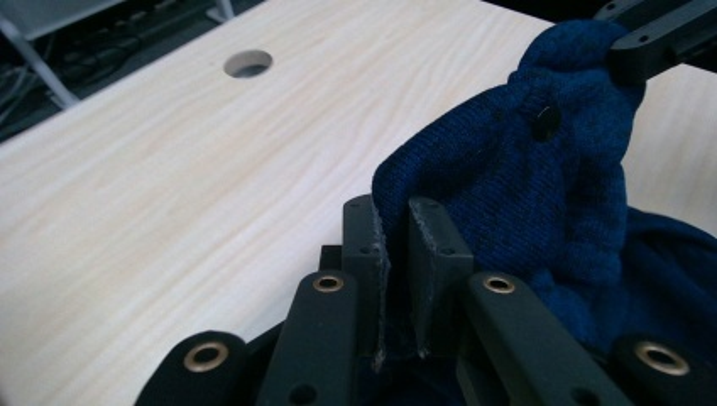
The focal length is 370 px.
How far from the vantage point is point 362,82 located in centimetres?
35.1

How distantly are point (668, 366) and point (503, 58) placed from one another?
0.37 meters

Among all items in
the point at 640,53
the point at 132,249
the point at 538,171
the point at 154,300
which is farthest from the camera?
the point at 132,249

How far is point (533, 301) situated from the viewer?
6.5 centimetres

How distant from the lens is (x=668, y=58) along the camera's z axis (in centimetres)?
15.1

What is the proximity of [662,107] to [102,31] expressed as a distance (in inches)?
85.65

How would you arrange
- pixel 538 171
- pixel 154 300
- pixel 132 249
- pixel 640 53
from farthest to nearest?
pixel 132 249 > pixel 154 300 > pixel 640 53 > pixel 538 171

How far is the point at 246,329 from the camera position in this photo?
0.22m

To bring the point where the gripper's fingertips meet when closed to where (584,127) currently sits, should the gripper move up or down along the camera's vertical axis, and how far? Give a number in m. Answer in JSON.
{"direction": "up", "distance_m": 0.032}

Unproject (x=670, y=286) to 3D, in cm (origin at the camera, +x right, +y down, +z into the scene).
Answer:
(16.8, 4.5, 19.6)

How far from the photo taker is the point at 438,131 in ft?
0.31

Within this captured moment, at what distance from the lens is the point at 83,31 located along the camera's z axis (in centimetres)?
166.2

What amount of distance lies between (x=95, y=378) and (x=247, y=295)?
9.1 centimetres

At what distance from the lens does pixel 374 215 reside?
9.3cm

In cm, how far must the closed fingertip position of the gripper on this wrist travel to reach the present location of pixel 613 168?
7.3

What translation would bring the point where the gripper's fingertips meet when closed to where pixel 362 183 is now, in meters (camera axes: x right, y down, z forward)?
(-0.006, -0.022, 0.165)

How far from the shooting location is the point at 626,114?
0.424 ft

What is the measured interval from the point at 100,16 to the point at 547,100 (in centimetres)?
217.3

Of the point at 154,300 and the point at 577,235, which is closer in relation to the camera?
the point at 577,235

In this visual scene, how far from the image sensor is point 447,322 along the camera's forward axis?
0.08m

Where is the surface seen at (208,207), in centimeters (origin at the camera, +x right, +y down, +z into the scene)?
(-11.0, 0.3, 27.0)

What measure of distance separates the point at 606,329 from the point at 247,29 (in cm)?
43.1

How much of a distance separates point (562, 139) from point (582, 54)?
4.9 centimetres

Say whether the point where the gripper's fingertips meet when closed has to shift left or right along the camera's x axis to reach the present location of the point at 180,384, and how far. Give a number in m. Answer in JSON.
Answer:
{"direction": "left", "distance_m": 0.034}

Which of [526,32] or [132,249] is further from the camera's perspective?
[526,32]

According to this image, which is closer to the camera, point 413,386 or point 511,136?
point 511,136

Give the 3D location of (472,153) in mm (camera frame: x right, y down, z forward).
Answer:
(30, -13, 97)
